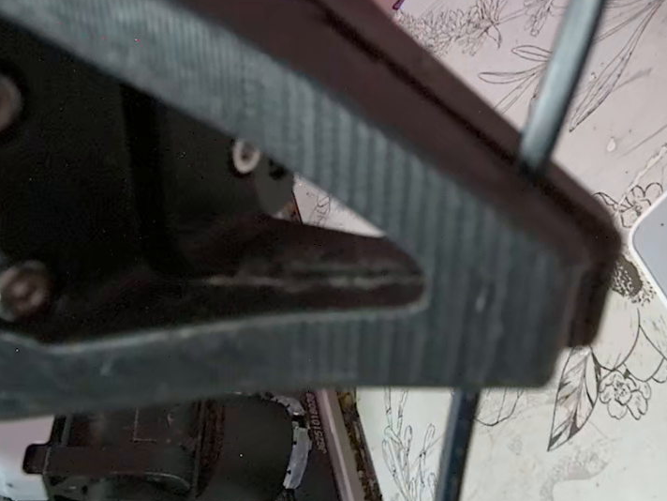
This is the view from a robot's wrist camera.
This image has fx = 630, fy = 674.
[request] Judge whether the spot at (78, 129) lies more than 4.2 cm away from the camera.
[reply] Yes
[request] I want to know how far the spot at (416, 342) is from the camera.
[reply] 6.2 cm
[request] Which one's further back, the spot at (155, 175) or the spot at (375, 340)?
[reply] The spot at (155, 175)
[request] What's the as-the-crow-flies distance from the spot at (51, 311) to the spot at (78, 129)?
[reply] 2.0 cm
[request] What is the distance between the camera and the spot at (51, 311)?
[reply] 8.4 cm
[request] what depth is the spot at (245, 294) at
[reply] 7.9 cm
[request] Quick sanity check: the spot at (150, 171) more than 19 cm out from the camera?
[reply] No
